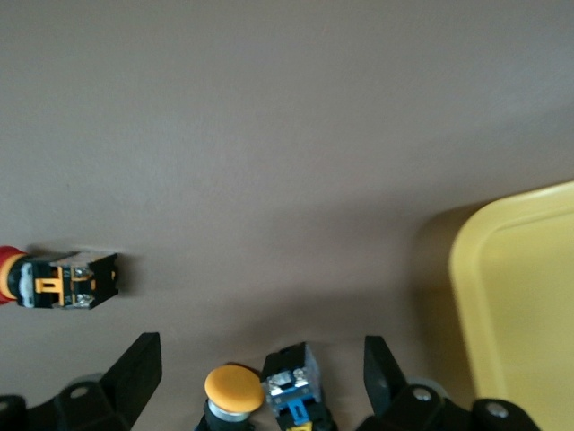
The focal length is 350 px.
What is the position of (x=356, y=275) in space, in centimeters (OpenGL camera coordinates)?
(4.4, -3.8, -22.8)

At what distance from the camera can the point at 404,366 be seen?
230 mm

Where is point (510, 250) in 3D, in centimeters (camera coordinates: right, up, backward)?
(14.0, -2.1, -21.7)

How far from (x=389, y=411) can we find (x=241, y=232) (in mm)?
154

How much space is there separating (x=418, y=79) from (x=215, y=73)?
0.13 meters

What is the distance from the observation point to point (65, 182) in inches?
9.36

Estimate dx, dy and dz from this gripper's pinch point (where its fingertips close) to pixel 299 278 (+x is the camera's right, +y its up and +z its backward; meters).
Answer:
(0.017, 0.019, -0.067)

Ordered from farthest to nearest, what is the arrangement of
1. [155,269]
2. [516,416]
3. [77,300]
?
[155,269] > [77,300] > [516,416]

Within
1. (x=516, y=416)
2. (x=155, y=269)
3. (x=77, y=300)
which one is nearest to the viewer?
(x=516, y=416)

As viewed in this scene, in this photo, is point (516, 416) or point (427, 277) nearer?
point (516, 416)

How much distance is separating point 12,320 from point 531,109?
0.38 m

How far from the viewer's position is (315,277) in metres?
0.23

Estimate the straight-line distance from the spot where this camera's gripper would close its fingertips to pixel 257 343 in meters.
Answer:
0.08

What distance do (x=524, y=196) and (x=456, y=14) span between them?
0.12 meters

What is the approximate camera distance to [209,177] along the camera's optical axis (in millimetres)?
230

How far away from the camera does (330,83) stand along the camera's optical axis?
8.61 inches

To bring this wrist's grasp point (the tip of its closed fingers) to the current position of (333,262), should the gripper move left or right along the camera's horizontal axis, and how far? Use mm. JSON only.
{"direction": "right", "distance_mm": 40}

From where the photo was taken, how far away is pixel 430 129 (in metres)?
0.22

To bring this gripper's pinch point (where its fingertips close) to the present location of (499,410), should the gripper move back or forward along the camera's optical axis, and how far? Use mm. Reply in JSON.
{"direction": "back", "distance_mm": 69}

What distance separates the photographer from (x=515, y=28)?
208mm

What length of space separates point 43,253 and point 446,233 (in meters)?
0.28

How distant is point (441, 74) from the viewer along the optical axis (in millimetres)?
213

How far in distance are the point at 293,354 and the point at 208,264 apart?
8.1cm

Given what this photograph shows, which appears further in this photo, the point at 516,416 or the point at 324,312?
the point at 324,312

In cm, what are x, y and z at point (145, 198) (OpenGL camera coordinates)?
(-9.7, 1.2, -23.4)

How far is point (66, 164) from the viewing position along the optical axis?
0.776 feet
